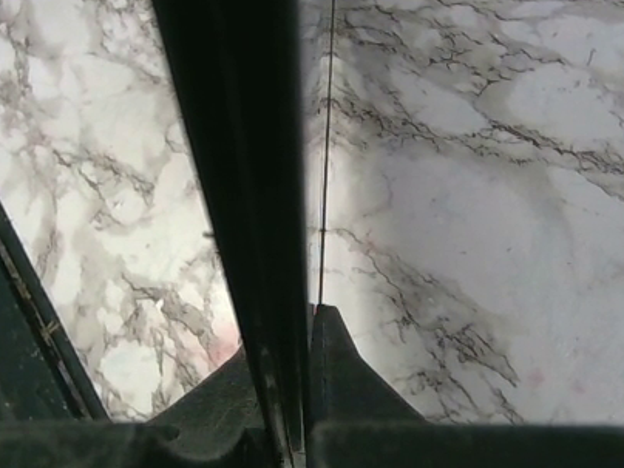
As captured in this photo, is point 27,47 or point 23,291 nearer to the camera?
point 23,291

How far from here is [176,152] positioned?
1.475ft

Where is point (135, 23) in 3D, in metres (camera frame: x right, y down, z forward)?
(-0.150, -0.178, 0.519)

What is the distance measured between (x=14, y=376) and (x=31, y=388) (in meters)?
0.022

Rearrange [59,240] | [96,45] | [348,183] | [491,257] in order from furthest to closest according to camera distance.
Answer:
[96,45], [59,240], [348,183], [491,257]

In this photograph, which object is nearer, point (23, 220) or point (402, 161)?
point (402, 161)

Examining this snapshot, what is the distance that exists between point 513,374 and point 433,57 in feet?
0.651

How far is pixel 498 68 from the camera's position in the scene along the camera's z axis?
1.166ft

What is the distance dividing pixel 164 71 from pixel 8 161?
16.9 cm

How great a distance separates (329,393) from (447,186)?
0.896ft

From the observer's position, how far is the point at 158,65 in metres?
0.489

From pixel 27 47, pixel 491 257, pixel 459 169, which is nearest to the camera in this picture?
pixel 491 257

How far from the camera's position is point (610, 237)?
0.978 ft

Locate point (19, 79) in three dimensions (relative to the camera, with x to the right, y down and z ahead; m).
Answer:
(-0.272, -0.143, 0.570)

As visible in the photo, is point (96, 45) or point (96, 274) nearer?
point (96, 274)

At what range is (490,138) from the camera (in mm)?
343

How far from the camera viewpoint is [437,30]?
1.257 feet

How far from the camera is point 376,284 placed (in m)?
0.346

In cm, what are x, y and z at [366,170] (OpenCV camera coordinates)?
(3.4, -3.9, 37.3)

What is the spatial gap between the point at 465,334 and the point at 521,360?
31 mm

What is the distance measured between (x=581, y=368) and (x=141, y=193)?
31.8cm

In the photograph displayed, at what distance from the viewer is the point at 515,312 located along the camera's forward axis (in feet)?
1.008

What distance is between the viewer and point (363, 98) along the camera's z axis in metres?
0.391
